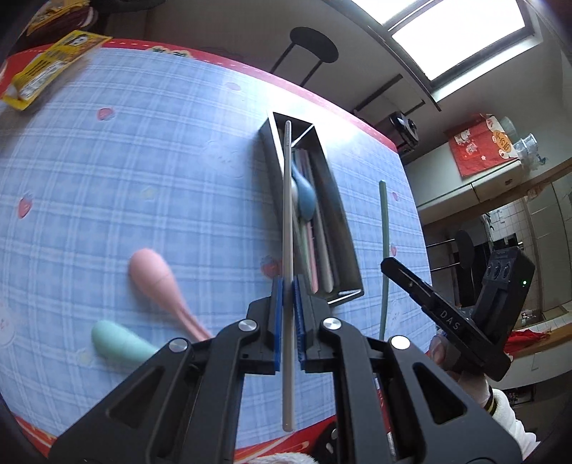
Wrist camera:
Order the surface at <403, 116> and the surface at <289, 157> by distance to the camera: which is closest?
surface at <289, 157>

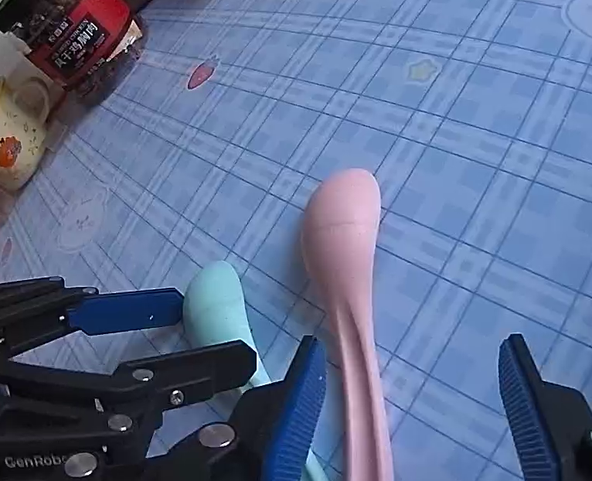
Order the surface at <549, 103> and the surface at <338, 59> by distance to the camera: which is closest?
surface at <549, 103>

